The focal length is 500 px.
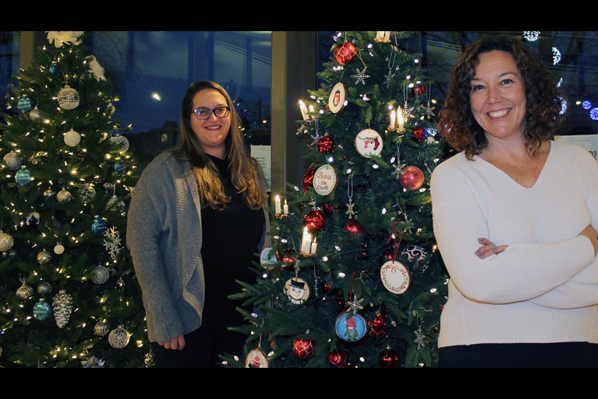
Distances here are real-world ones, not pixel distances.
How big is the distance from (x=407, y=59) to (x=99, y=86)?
6.62 ft

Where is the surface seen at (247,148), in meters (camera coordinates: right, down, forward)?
(-0.38, -0.38, 3.73)

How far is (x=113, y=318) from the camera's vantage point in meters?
3.12

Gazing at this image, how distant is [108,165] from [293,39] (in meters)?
1.58

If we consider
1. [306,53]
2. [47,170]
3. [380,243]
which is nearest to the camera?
[380,243]

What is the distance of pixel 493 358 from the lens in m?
1.48

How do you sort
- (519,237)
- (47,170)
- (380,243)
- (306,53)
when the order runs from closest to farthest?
1. (519,237)
2. (380,243)
3. (47,170)
4. (306,53)

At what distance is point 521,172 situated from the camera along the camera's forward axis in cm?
162

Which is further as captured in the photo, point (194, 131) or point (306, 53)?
point (306, 53)

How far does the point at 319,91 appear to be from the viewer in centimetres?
249

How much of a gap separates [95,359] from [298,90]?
7.45 feet

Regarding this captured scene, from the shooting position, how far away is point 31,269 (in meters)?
3.03

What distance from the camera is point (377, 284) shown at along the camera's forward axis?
2.26 m

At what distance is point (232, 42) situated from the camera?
380cm

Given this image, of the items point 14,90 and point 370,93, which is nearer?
point 370,93

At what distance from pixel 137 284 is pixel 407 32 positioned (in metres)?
2.19

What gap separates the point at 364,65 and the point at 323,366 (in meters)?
1.41

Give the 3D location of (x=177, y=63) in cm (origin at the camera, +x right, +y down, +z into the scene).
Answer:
(-95, -106, 389)

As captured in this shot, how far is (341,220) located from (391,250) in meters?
0.27

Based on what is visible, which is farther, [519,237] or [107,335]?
[107,335]

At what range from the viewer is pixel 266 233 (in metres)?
2.55

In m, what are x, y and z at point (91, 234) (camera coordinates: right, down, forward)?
(-1.29, 0.22, 3.10)

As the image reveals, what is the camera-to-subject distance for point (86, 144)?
10.4ft
